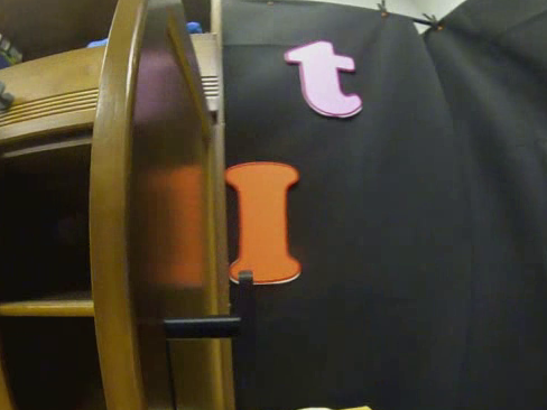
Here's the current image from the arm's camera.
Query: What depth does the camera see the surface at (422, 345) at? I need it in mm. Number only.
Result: 744
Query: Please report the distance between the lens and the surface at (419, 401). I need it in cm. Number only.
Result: 71.1
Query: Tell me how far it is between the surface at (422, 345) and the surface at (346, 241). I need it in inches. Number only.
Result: 13.4
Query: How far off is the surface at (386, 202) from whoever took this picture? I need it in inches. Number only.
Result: 32.0
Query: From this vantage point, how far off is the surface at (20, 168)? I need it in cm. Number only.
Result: 32.3
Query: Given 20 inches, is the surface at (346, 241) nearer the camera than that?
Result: No.
